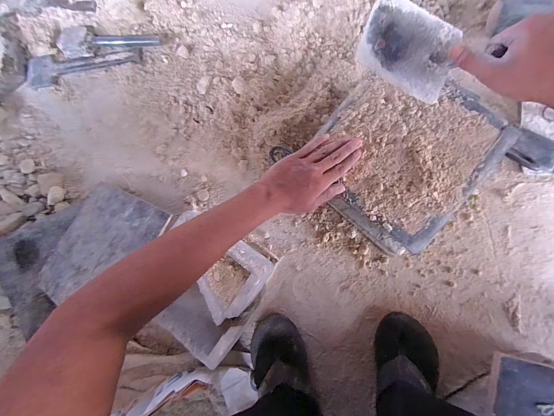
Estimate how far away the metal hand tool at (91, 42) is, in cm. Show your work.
Edge pixels: (56, 45), (159, 38)
True size across the line of sight: about 25.0 cm
Apparent size = sqrt((159 - 56)^2 + (45 - 38)^2) = 103 px
Focal length: about 260 px
Depth = focal length * true size / apparent size = 260 * 25.0 / 103 = 63.1 cm
